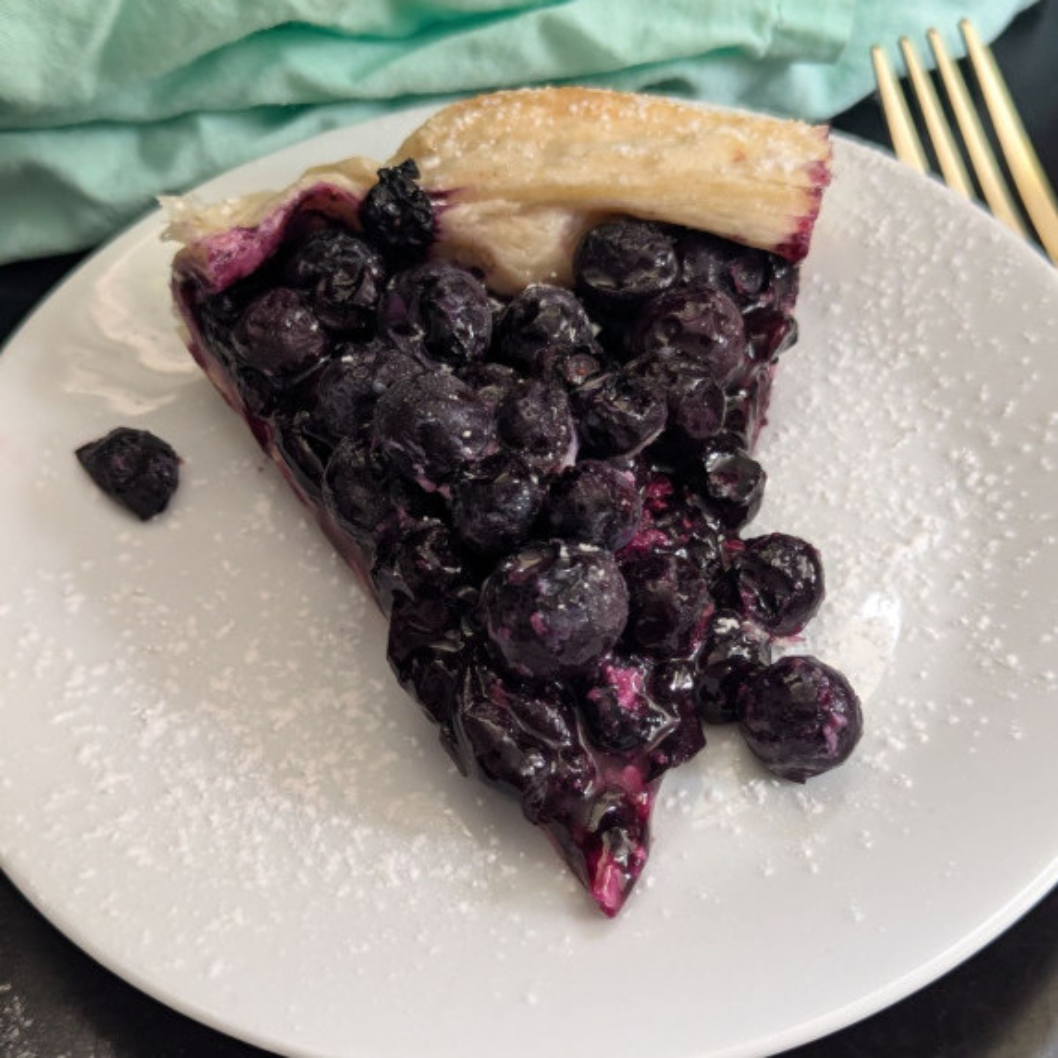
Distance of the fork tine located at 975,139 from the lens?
around 33.7 centimetres

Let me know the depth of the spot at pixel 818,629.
around 27.3 centimetres

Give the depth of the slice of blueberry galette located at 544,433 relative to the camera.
around 25.8 centimetres

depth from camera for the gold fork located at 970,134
around 33.8 centimetres

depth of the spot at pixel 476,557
around 25.7 centimetres

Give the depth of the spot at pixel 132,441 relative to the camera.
around 29.8 centimetres

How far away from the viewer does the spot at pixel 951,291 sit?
around 30.6 centimetres

